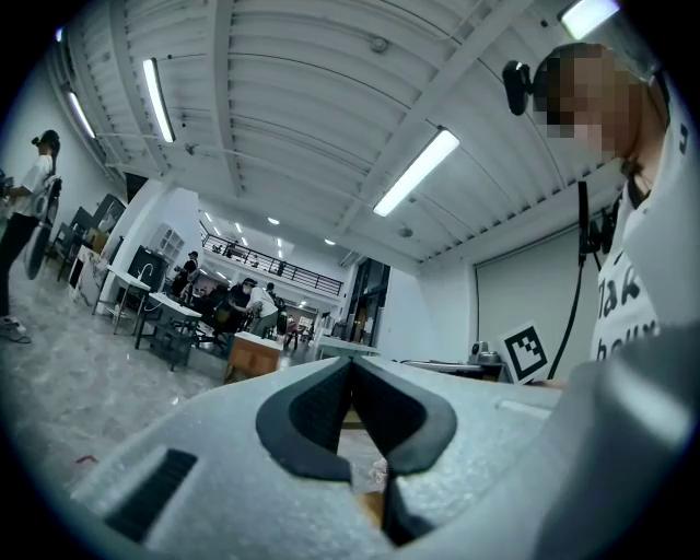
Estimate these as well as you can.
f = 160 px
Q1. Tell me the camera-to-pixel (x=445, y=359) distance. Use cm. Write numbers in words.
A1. Two hundred sixteen centimetres

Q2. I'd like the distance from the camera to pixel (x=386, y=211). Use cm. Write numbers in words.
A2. One hundred eighty-six centimetres

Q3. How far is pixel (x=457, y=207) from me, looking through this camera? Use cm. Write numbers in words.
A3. One hundred eighty-seven centimetres

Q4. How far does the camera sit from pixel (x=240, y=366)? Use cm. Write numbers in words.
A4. One hundred fifty-seven centimetres

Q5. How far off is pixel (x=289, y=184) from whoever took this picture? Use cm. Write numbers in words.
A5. Two hundred eighteen centimetres

